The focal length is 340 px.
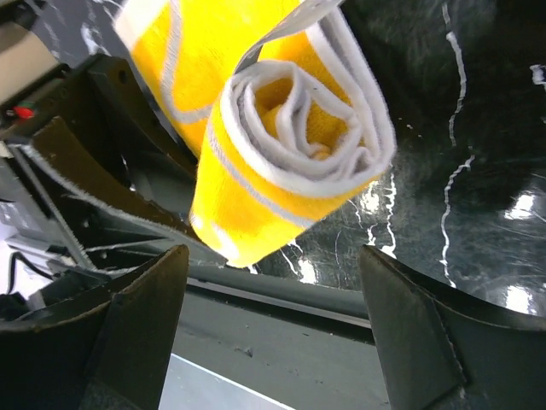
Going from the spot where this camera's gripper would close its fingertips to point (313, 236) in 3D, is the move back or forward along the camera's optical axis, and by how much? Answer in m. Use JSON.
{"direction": "forward", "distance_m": 0.063}

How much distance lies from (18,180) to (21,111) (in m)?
0.032

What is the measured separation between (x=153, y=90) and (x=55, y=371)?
0.179 metres

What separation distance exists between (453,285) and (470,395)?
0.119 meters

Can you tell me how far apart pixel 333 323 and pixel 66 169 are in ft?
0.653

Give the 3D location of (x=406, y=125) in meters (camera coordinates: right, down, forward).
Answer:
(0.059, -0.038, 0.150)

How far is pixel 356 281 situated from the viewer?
0.210 m

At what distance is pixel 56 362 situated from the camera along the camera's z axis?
0.061 meters

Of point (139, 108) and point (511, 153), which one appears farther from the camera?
point (139, 108)

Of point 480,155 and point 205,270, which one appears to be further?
point 205,270

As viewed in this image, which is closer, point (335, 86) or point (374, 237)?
point (335, 86)

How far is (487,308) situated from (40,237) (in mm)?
634

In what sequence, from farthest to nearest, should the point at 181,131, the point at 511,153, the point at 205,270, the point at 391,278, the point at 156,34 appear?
the point at 205,270 → the point at 181,131 → the point at 156,34 → the point at 511,153 → the point at 391,278

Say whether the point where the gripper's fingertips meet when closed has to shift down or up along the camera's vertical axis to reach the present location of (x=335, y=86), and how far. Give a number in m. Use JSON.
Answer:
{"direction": "up", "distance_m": 0.065}

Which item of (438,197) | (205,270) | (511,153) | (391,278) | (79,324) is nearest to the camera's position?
(79,324)

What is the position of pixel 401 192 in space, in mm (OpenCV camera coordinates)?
(62, -8, 166)

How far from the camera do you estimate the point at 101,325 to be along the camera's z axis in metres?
0.076

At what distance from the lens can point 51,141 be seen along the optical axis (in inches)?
5.58

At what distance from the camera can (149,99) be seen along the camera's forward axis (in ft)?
0.748

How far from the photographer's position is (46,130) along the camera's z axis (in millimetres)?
139

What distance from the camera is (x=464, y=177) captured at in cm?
14.7

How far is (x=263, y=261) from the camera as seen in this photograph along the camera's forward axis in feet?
0.826

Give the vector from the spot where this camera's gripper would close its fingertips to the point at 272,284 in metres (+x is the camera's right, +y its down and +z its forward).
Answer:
(-0.001, 0.040, 0.114)

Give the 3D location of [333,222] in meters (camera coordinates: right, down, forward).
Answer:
(0.034, 0.008, 0.198)

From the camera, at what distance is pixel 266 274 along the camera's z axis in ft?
0.841

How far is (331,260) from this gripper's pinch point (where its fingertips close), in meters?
0.075

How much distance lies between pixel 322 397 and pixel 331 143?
25.0 centimetres
